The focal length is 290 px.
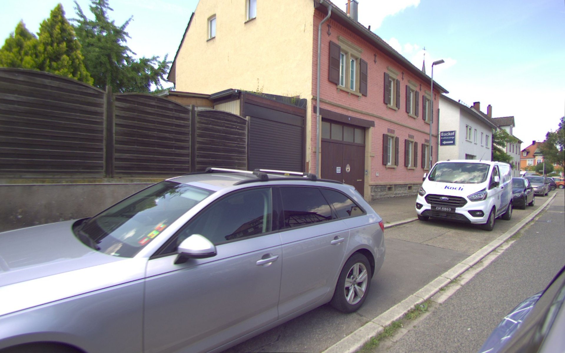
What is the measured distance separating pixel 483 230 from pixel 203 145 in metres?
7.78

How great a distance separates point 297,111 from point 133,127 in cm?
581

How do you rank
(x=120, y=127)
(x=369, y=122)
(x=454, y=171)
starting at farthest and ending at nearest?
(x=369, y=122)
(x=454, y=171)
(x=120, y=127)

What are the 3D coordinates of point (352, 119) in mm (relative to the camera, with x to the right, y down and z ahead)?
(3277, -2280, 12900)

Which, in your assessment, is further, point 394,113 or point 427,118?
point 427,118

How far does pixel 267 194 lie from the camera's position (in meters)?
2.73

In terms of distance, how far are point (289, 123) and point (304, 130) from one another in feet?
2.84

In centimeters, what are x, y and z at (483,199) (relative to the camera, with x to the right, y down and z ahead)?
(551, 68, 786)

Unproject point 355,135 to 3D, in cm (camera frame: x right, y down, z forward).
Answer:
(357, -170, 1358)

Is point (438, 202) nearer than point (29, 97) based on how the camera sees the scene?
No

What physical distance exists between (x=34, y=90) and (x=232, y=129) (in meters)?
4.22

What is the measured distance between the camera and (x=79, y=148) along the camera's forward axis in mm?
5488

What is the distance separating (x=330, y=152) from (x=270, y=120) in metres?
3.62

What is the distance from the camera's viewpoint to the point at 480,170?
9578 millimetres

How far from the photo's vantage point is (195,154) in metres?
7.29

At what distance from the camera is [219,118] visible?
25.5 feet

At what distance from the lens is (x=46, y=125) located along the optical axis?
5.14 meters

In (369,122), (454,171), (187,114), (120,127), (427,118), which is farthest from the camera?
(427,118)

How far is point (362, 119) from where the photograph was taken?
1353 centimetres

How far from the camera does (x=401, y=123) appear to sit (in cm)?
1663

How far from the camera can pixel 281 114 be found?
9.96 meters

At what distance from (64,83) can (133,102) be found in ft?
3.98
